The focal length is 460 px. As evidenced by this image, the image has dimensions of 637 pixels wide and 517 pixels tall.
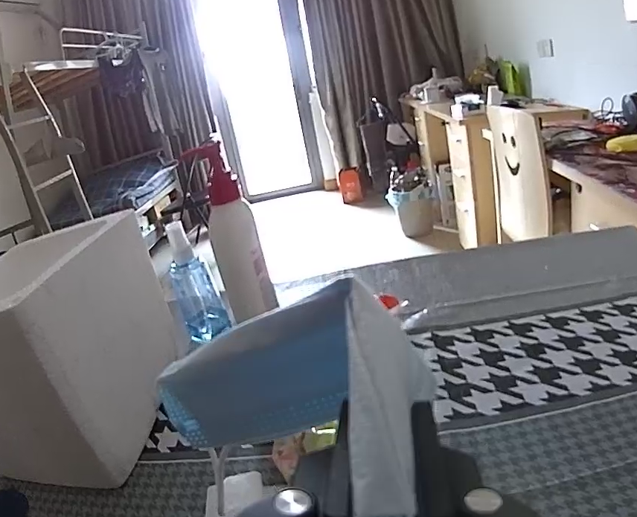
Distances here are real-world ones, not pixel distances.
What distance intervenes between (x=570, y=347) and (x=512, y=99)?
209.4cm

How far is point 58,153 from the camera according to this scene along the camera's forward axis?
1.865 metres

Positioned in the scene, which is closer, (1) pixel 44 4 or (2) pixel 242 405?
(2) pixel 242 405

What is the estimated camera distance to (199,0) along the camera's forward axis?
3413 mm

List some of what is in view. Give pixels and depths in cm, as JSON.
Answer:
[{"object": "blue face mask", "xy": [309, 377], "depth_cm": 13.7}]

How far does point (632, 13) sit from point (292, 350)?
163.5 centimetres

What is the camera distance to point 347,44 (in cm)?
338.1

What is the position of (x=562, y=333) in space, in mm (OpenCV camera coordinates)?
(207, 62, 346)

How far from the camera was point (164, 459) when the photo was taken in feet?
1.035

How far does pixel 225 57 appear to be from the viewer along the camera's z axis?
3.606 m

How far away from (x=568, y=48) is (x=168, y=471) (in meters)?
2.075

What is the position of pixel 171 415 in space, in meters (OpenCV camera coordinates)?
(-0.056, 0.056, 0.155)

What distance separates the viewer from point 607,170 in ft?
2.459

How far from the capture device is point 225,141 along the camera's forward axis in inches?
148.77

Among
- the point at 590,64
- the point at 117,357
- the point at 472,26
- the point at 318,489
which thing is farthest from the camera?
the point at 472,26

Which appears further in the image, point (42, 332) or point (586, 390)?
point (586, 390)

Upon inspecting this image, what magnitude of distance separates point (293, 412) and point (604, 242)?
502 millimetres

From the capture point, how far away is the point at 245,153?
390.4 cm
